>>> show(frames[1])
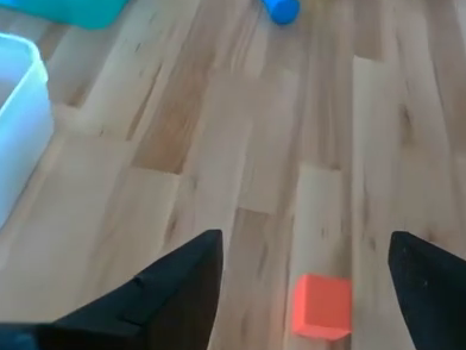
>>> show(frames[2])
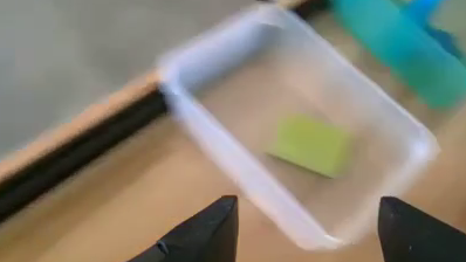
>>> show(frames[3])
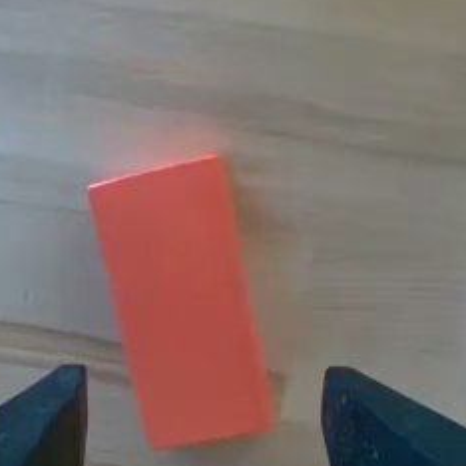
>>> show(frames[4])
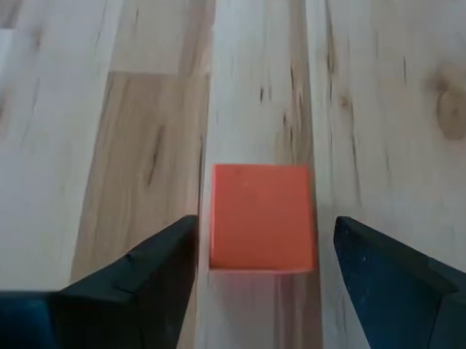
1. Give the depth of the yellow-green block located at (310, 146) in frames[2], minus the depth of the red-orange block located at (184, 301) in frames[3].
0.179 m
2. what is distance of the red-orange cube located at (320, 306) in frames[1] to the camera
0.227 m
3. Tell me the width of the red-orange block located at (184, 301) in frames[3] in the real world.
0.029 m
